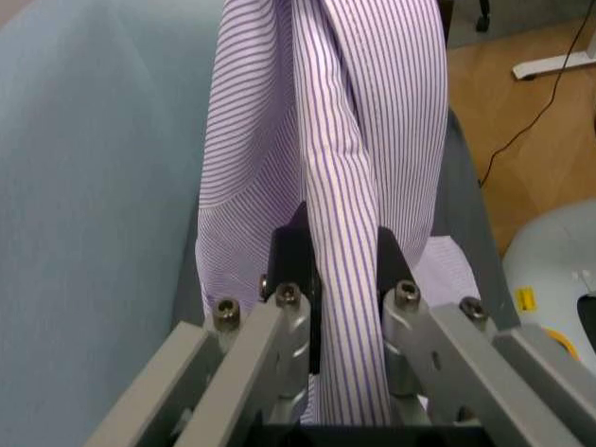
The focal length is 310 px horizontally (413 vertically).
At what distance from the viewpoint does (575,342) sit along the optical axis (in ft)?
1.870

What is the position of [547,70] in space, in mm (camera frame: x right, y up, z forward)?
(1020, 469, 1254)

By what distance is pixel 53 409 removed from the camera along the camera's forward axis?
0.385m

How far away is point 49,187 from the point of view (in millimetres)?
412

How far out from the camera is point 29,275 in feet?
1.233

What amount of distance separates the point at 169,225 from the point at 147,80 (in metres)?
0.222

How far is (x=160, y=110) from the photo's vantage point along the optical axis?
2.043ft

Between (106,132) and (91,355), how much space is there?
269mm

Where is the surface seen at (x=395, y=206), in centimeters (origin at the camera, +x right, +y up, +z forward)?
(5.0, 0.6, 15.8)

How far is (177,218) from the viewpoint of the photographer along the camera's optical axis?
676 millimetres

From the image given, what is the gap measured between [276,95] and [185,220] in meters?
0.616

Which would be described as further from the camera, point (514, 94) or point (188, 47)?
point (514, 94)

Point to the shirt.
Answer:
(346, 216)

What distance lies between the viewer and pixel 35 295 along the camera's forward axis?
0.380 metres

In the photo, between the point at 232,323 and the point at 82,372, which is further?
the point at 82,372

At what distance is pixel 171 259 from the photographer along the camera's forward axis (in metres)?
0.646

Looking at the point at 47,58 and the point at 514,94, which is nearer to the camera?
the point at 47,58

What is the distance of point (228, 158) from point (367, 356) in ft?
0.325
